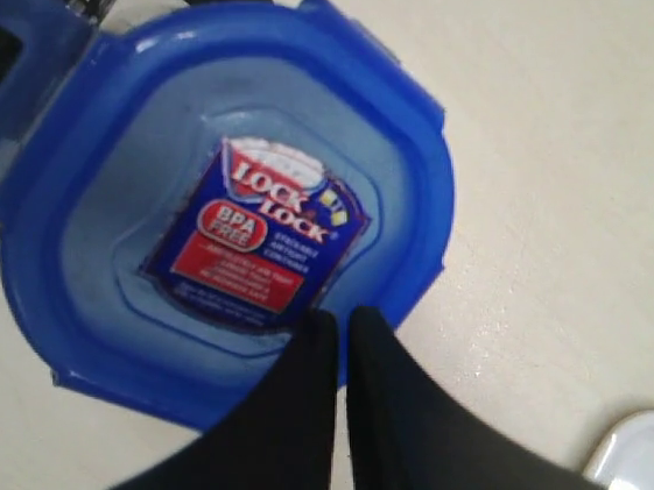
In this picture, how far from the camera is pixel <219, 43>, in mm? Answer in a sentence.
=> The distance between the lens and pixel <219, 43> is 98 millimeters.
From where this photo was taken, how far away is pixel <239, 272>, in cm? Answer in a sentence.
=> Pixel <239, 272> is at a depth of 11 centimeters.
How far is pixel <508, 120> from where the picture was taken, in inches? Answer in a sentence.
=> From the lens, pixel <508, 120> is about 11 inches away.
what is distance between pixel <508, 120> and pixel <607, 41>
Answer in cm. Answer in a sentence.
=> As the crow flies, pixel <508, 120> to pixel <607, 41> is 6 centimeters.
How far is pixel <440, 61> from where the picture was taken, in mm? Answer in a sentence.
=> In camera coordinates, pixel <440, 61> has a depth of 278 millimeters.
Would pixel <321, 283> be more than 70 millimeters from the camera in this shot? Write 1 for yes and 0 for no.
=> 1
